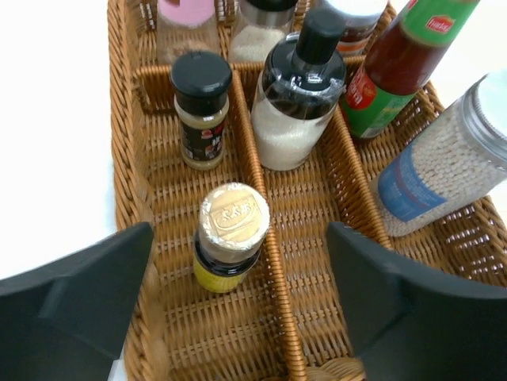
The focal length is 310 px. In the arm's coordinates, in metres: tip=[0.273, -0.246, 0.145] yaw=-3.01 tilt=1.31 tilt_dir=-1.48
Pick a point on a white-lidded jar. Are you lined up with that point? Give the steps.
White-lidded jar: at (455, 162)
Spot straight below the gripper: (237, 229)
Offset right in the picture ≈ 0.130 m
Offset up in the picture ≈ 0.048 m
Picture right, in the arm's axes = (cos(yaw), sin(yaw)) = (cos(-3.01), sin(-3.01)) = (-0.991, -0.131)
Picture up, in the arm's axes = (-sin(yaw), cos(yaw)) = (0.131, -0.991)
Move = offset right × picture right + offset up × picture up = 0.130 × (-0.991, -0.131) + 0.048 × (0.131, -0.991) = (-0.123, -0.065) m
New position = tip + move = (0.273, -0.246) + (-0.123, -0.065) = (0.150, -0.311) m
Length of the move = √((-0.123)² + (-0.065)²) = 0.139 m
Lined up (within 0.02 m)? 0.139 ≥ 0.02, so no
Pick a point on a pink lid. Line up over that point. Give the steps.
Pink lid: at (185, 12)
Spot straight below the gripper: (237, 229)
Offset right in the picture ≈ -0.041 m
Offset up in the picture ≈ 0.190 m
Picture right, in the arm's axes = (cos(yaw), sin(yaw)) = (cos(-3.01), sin(-3.01)) = (-0.991, -0.131)
Picture up, in the arm's axes = (-sin(yaw), cos(yaw)) = (0.131, -0.991)
Move = offset right × picture right + offset up × picture up = -0.041 × (-0.991, -0.131) + 0.190 × (0.131, -0.991) = (0.066, -0.183) m
New position = tip + move = (0.273, -0.246) + (0.066, -0.183) = (0.339, -0.429) m
Length of the move = √(0.066² + (-0.183)²) = 0.195 m
Lined up before the move (within 0.02 m)? 0.195 ≥ 0.02, so no
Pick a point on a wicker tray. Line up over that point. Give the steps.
Wicker tray: at (283, 325)
Spot straight below the gripper: (237, 229)
Offset right in the picture ≈ 0.041 m
Offset up in the picture ≈ -0.041 m
Picture right, in the arm's axes = (cos(yaw), sin(yaw)) = (cos(-3.01), sin(-3.01)) = (-0.991, -0.131)
Picture up, in the arm's axes = (-sin(yaw), cos(yaw)) = (0.131, -0.991)
Move = offset right × picture right + offset up × picture up = 0.041 × (-0.991, -0.131) + (-0.041) × (0.131, -0.991) = (-0.046, 0.035) m
New position = tip + move = (0.273, -0.246) + (-0.046, 0.035) = (0.227, -0.211) m
Length of the move = √((-0.046)² + 0.035²) = 0.058 m
Lined up before the move (within 0.02 m)? 0.058 ≥ 0.02, so no
